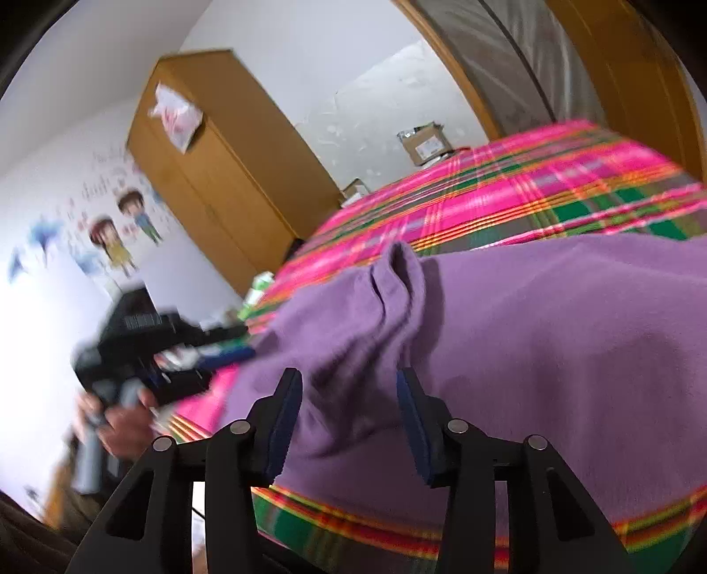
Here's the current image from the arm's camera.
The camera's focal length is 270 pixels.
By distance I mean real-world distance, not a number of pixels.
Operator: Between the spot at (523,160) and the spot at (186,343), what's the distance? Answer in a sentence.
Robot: The spot at (523,160) and the spot at (186,343) are 0.505 m apart.
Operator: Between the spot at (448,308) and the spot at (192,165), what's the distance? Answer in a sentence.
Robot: The spot at (448,308) and the spot at (192,165) are 1.524 m apart.
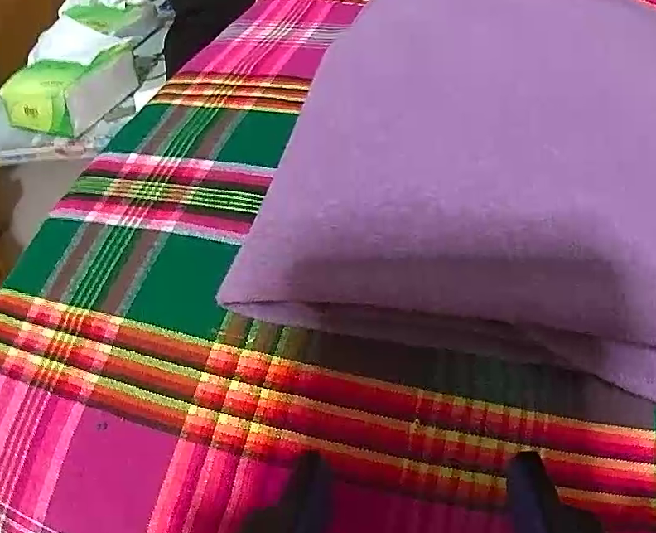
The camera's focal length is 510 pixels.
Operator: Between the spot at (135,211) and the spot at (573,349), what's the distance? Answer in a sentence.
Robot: The spot at (135,211) and the spot at (573,349) are 0.162 m apart.
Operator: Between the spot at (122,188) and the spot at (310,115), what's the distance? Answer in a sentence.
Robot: The spot at (122,188) and the spot at (310,115) are 0.097 m apart.
